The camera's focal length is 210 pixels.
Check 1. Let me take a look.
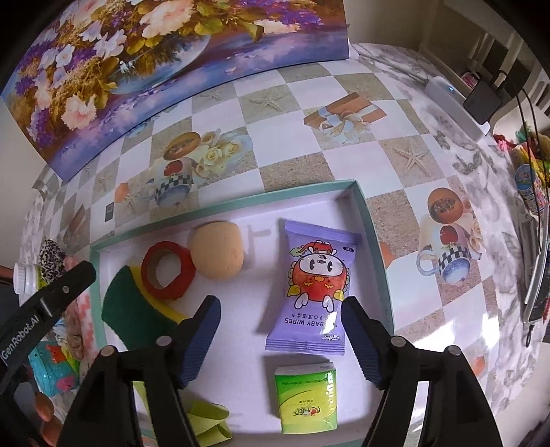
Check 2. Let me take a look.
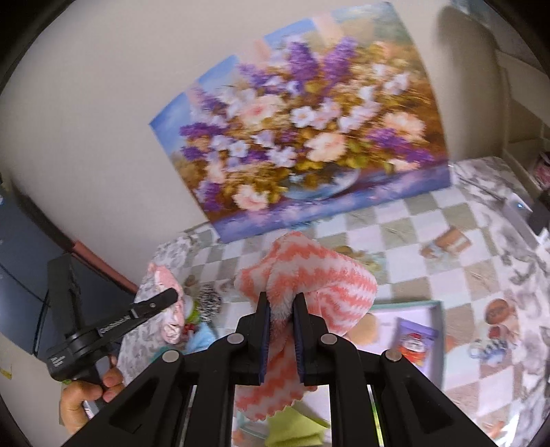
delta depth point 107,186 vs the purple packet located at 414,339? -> Roughly 39.6 cm.
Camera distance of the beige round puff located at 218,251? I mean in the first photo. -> Roughly 16.6 cm.
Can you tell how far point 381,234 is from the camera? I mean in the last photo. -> Roughly 35.9 cm.
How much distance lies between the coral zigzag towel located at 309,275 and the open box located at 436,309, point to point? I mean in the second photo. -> Roughly 24.4 cm.
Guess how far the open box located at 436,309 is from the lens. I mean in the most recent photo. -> Roughly 23.2 cm.
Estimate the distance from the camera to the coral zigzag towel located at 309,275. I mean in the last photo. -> Roughly 13.4 cm.
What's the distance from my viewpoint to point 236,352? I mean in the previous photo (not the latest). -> Roughly 16.3 cm.
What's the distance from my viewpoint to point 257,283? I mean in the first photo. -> Roughly 17.4 cm.
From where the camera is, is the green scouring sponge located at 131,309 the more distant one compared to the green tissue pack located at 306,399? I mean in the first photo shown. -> Yes.
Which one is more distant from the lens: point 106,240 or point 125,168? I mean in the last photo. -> Point 106,240.
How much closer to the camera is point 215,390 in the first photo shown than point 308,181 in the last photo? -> 25.5 cm.
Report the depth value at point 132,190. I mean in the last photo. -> Roughly 62.3 cm.
